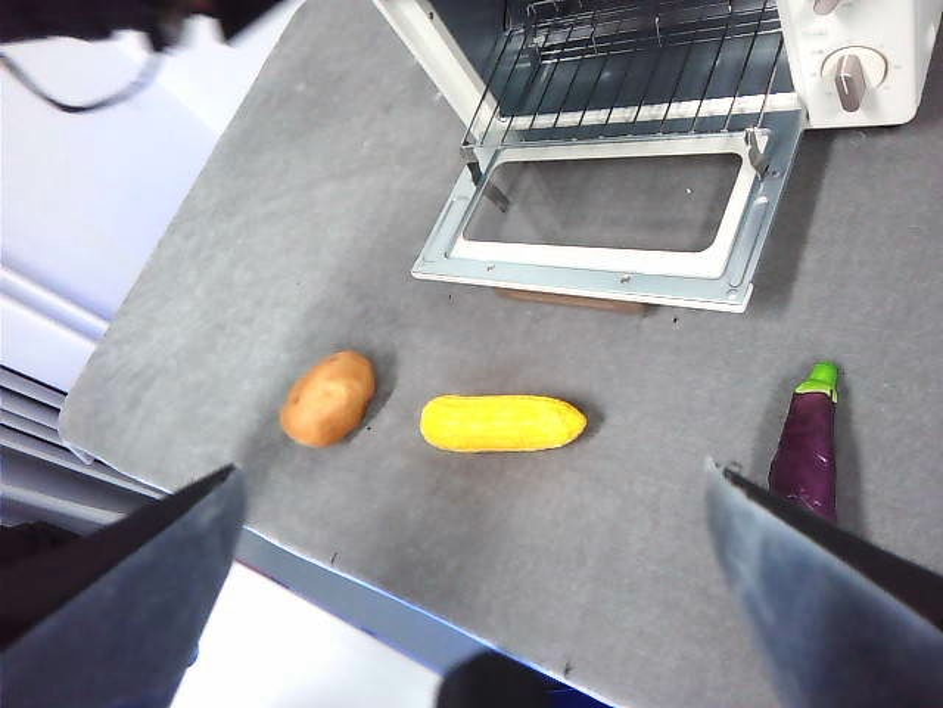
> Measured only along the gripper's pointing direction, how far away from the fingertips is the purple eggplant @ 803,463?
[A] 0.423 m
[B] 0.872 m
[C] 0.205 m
C
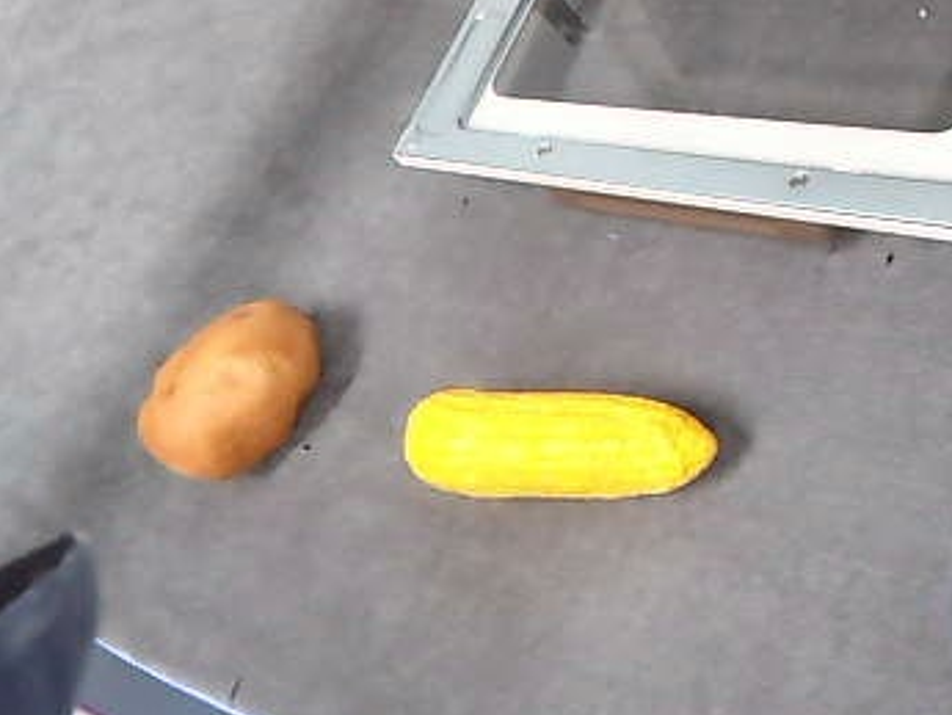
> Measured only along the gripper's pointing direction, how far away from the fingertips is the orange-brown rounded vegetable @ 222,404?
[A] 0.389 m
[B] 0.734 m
A
